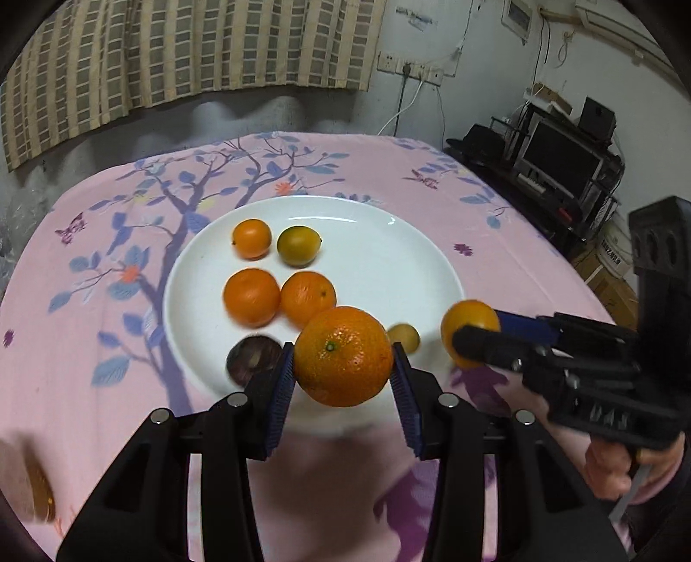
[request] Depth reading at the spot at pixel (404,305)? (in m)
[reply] roughly 0.242 m
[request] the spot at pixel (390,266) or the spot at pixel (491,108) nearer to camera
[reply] the spot at pixel (390,266)
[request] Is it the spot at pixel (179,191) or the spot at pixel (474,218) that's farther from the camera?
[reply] the spot at pixel (474,218)
